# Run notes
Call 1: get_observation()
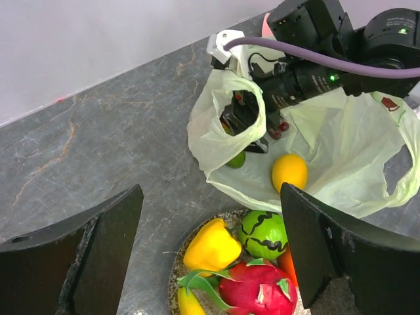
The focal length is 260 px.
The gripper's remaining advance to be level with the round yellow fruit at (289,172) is 20.5 cm.
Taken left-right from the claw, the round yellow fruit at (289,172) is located 14.4 cm to the right.
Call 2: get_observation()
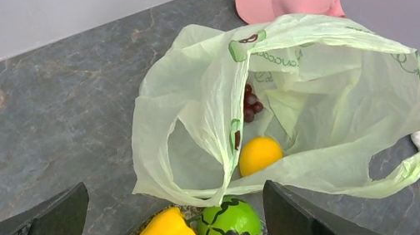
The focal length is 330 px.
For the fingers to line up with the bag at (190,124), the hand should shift 1.6 cm to the right.
